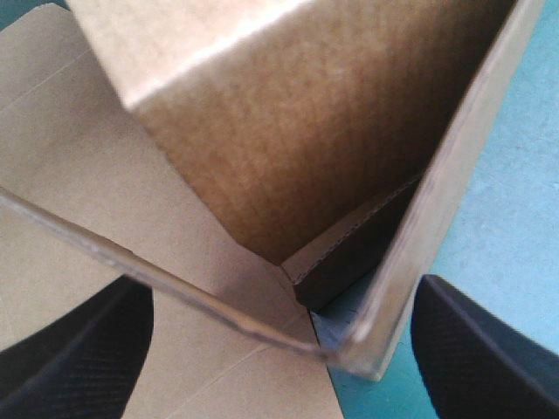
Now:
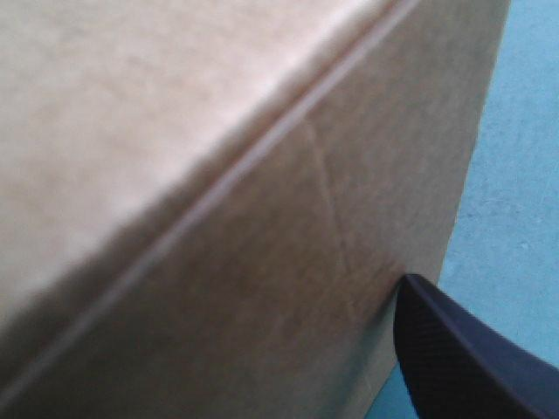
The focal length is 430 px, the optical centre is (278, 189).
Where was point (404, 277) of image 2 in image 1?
on the gripper
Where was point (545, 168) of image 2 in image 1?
out of view
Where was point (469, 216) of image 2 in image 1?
[517, 148]
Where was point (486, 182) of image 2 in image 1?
[546, 121]
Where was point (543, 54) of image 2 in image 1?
out of view
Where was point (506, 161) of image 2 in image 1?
out of view
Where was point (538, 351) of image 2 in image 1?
[529, 270]
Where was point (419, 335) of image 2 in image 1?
on the gripper
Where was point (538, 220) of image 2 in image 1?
out of view
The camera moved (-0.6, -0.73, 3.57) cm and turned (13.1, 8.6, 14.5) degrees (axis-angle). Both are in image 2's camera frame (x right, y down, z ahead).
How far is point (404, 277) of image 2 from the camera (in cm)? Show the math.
Same point in image 1: it moves with the camera, so can't triangulate
Estimated depth ≈ 11.5 cm
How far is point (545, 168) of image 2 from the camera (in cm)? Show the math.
Same point in image 1: out of view, so can't triangulate
Estimated depth ≈ 22.6 cm
